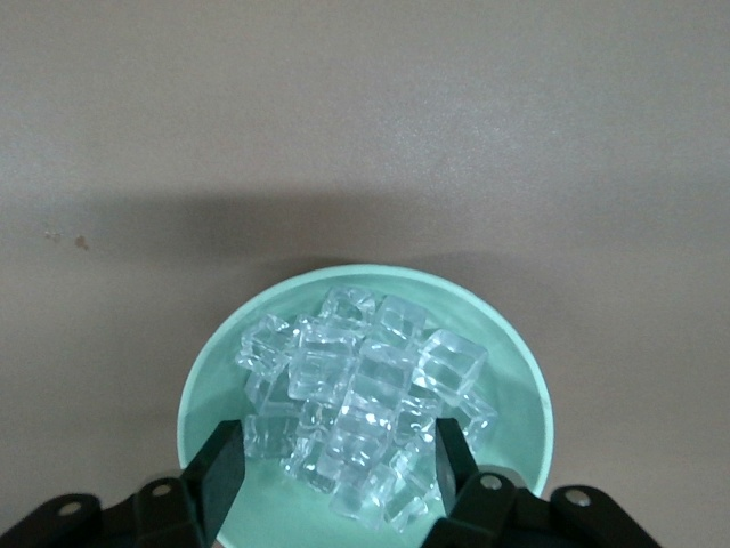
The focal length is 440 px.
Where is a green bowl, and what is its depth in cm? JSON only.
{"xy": [277, 510], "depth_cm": 19.2}
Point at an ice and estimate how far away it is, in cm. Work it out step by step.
Location: (452, 362)
Opposite edges: (420, 351), (474, 380)
Apparent size = √((474 - 420)² + (380 - 351)²) = 61 px
True size ≈ 2.6 cm
Distance from the camera = focal length × true size / apparent size = 440 × 2.6 / 61 = 18.8 cm
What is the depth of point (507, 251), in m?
0.199
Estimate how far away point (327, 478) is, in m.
0.198
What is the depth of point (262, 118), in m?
0.185
